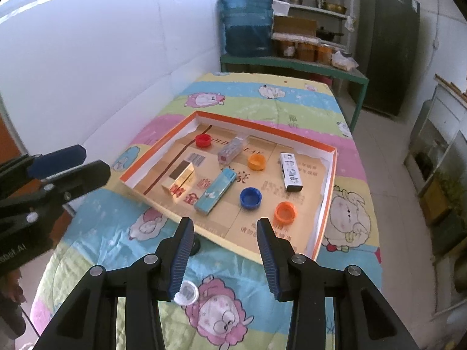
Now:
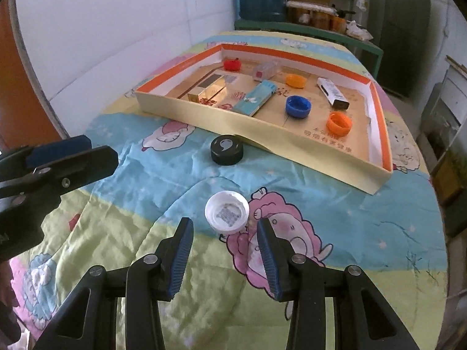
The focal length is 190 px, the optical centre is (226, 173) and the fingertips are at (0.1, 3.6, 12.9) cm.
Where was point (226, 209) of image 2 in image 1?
[185, 288]
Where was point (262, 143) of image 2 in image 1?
[214, 240]
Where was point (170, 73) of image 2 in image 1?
[147, 156]
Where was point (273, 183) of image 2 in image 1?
[218, 273]
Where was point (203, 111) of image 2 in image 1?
[169, 212]
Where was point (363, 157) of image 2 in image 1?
[300, 247]
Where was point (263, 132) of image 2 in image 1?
[214, 235]
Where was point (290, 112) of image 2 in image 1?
[243, 205]
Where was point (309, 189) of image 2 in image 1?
[243, 278]
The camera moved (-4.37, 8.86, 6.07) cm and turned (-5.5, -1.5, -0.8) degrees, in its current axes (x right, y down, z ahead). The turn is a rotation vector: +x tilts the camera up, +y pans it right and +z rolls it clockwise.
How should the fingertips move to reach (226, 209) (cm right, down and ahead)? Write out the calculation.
Same point in image 1: (185, 288)
Lens distortion: too large to triangulate
Depth ≈ 13.8 cm
Right of the camera = (x - centre x) · depth / focal length = (226 - 226) · 13.8 / 190 = 0.0 cm
Down from the camera = (y - centre y) · depth / focal length = (209 - 173) · 13.8 / 190 = 2.6 cm
Offset = (right, down, depth) - fingertips = (0.0, 2.6, 13.8) - (0.1, 3.6, 12.9) = (-0.1, -1.0, 0.9) cm
Would closing now pinch that exact spot? maybe
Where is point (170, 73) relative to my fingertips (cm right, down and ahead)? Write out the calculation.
Same point in image 1: (147, 156)
Lens distortion: too large to triangulate
Depth ≈ 25.2 cm
Right of the camera ≈ -8.5 cm
Down from the camera ≈ -15.1 cm
Offset = (right, down, depth) - fingertips = (-8.5, -15.1, 25.2) - (0.1, 3.6, 12.9) = (-8.6, -18.7, 12.3) cm
Would closing now pinch that exact spot? no
